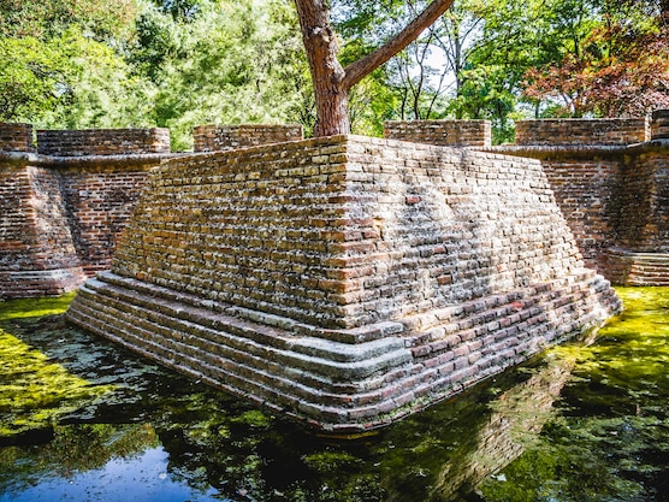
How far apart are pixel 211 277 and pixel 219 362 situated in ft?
3.19

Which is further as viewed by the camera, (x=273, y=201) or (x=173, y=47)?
(x=173, y=47)

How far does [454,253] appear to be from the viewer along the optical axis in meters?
4.64

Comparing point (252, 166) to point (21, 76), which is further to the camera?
point (21, 76)

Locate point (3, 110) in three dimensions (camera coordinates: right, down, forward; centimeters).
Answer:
(-966, -411, 1552)

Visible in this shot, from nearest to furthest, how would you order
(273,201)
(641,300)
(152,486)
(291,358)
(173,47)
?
(152,486)
(291,358)
(273,201)
(641,300)
(173,47)

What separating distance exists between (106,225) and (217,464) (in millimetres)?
7981

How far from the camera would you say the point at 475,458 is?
3.11m

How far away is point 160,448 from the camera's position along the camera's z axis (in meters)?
3.41

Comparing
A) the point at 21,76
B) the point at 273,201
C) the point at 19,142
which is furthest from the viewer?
the point at 21,76

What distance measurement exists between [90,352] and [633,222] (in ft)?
28.0

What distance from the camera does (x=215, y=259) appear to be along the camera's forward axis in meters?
5.02

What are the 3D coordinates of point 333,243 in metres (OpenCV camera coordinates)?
(0.00, -0.05, 3.76)

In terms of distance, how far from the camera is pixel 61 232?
31.8ft

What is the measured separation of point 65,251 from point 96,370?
5427 mm

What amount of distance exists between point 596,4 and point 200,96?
13075mm

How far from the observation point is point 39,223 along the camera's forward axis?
365 inches

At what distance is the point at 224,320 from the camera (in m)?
4.49

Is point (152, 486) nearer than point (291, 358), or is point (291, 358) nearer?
point (152, 486)

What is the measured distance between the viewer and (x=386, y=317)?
3.92 metres

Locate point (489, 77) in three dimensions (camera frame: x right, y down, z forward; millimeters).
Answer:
(5495, -6155, 18459)

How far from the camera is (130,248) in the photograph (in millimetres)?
6610

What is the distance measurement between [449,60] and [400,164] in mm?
17186
